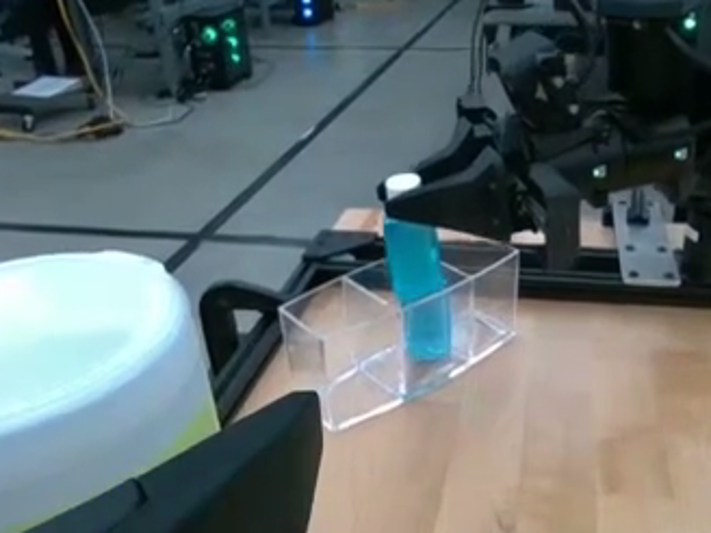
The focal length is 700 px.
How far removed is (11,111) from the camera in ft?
13.99

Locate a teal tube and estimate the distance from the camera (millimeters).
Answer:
(415, 280), 491 millimeters

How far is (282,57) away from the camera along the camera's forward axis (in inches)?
207.14

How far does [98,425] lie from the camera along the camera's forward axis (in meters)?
0.20

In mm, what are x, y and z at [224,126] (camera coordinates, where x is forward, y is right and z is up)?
(3945, -684, 749)

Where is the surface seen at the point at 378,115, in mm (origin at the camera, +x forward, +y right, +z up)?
(3934, 141, 830)

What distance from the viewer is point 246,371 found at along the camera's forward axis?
531mm

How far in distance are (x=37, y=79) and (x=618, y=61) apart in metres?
4.49

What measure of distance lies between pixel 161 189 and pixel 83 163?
0.60 m

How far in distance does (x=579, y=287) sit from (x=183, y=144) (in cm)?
336.4

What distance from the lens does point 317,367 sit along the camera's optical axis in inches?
21.14

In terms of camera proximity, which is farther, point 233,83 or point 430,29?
point 430,29

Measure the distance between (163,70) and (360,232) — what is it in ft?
12.90

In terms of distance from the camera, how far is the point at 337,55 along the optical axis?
519.5 centimetres

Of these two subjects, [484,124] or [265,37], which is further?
[265,37]

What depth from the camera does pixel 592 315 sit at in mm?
574

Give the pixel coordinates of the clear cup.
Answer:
(404, 336)

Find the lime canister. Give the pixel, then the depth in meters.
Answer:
[5,425], 0.184 meters

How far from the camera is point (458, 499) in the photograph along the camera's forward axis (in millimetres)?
413

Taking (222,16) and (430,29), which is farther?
(430,29)
